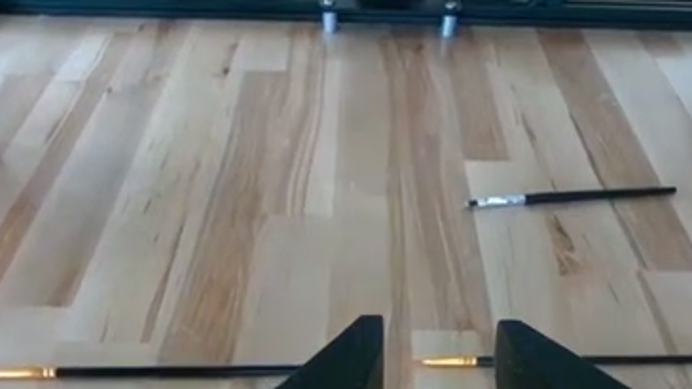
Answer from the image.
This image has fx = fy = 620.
[request] Checking: how far is the thin black paintbrush at (615, 194) from my camera right now (mm)? A rough figure will do.
[reply] 402 millimeters
[request] Along the tool's pointing axis, how far past the tip is the thin dark-handled paintbrush at (626, 359) (mm)? A rough figure will do.
[reply] 178 millimeters
[request] Before grasping the thin dark-handled paintbrush at (626, 359), does the gripper need to go left?
[reply] no
[request] how much to nudge the hand left or right for the thin black paintbrush at (615, 194)
In mm, please. A rough figure will do.
[reply] right 137 millimeters
